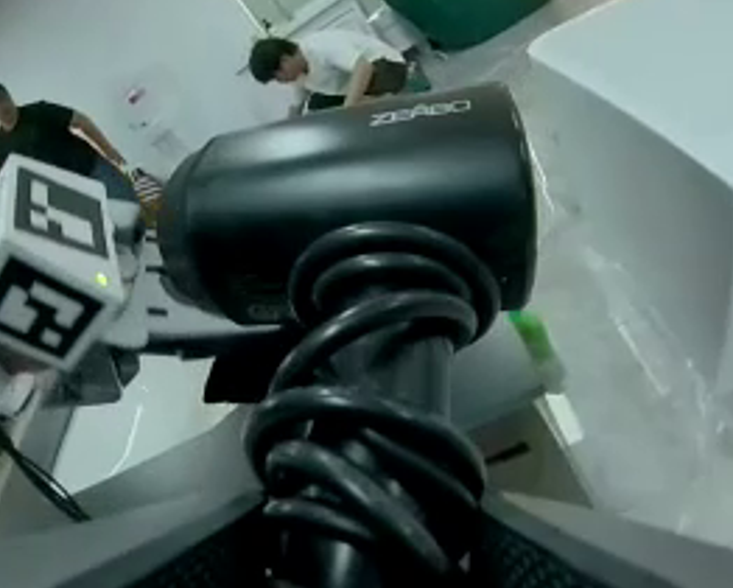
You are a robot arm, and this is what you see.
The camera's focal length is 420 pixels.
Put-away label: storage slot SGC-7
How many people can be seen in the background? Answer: Two people
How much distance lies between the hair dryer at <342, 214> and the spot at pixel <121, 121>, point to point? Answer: 4.2 metres
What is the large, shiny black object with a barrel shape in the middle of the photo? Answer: A hair dryer
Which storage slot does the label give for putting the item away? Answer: SGC-7
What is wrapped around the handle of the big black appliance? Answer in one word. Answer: Cord
